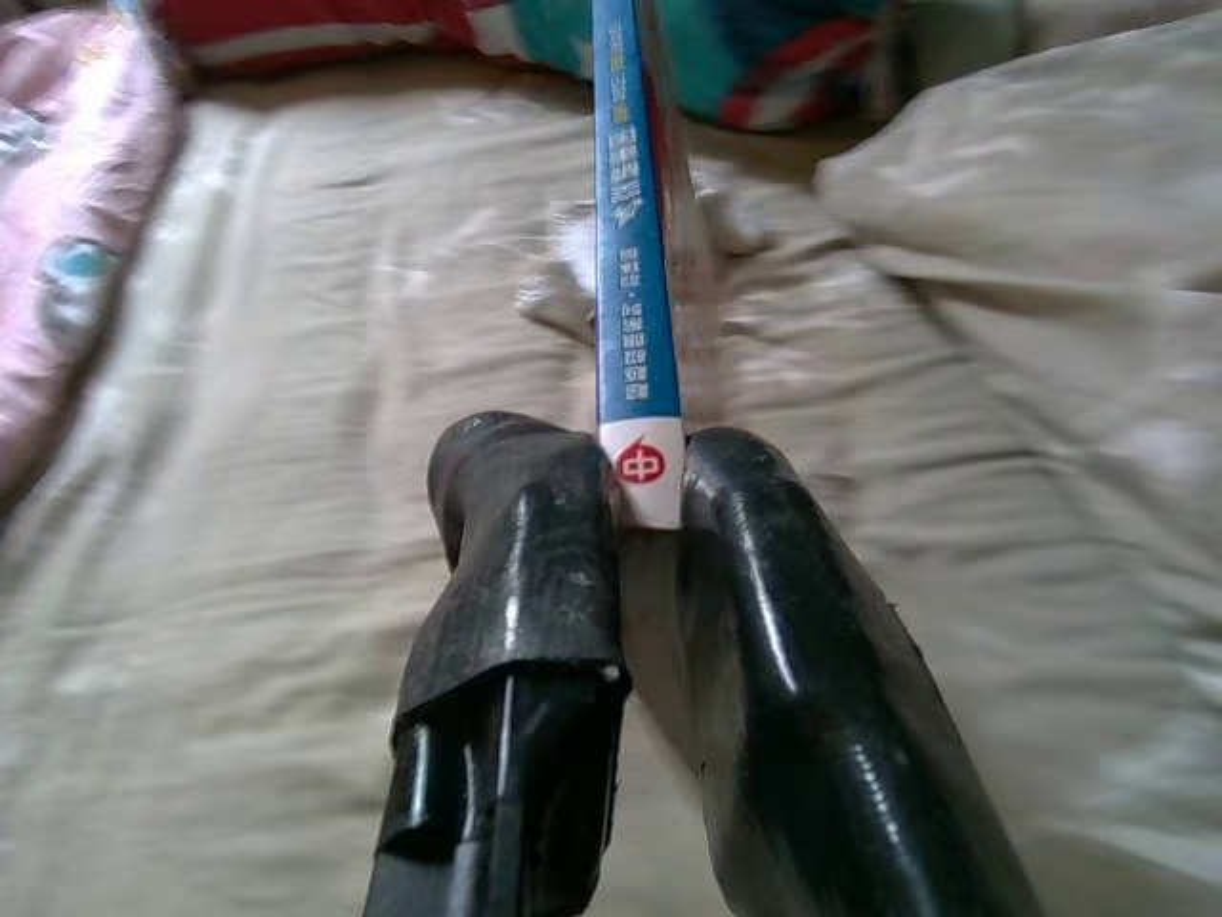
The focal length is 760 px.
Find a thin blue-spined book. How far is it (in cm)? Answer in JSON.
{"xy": [627, 232], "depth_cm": 12.1}
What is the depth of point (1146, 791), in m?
0.311
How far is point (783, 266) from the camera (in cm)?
56.5
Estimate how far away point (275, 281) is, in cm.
64.7
